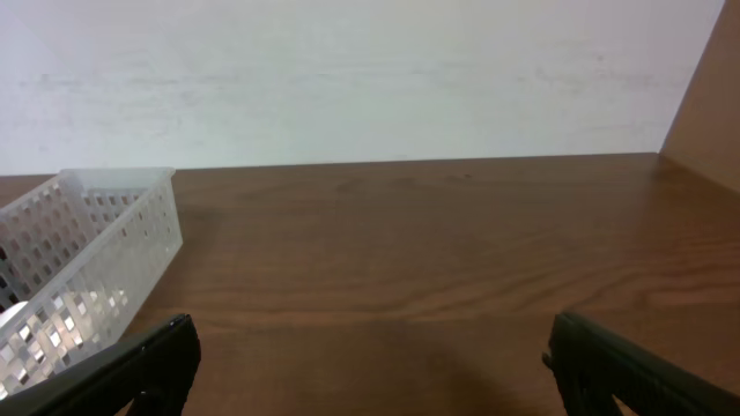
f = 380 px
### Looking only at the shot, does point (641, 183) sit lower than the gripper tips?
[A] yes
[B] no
[B] no

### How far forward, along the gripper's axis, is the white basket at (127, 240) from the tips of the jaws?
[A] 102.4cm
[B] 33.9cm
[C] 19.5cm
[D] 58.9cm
[C] 19.5cm

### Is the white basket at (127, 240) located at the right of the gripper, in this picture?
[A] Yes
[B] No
[B] No

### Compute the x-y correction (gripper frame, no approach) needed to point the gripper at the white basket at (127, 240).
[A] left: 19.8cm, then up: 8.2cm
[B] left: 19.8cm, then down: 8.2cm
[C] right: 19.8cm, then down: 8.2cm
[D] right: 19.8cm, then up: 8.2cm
[B] left: 19.8cm, then down: 8.2cm

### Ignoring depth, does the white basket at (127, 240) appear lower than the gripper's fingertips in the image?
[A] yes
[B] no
[B] no

